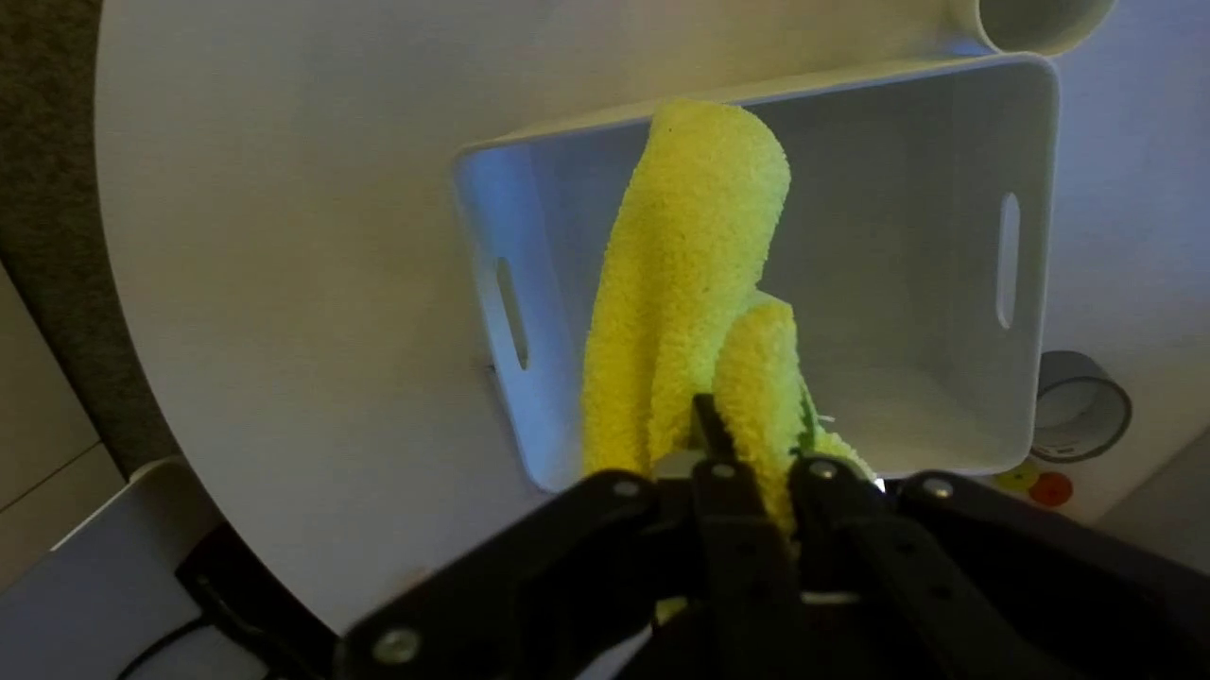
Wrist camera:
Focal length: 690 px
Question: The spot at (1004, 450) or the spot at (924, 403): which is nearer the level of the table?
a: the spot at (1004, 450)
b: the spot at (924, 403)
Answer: b: the spot at (924, 403)

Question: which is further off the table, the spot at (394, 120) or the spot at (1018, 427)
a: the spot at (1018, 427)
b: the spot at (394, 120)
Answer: a: the spot at (1018, 427)

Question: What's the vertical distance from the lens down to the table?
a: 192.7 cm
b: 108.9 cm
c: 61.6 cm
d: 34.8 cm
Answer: c: 61.6 cm

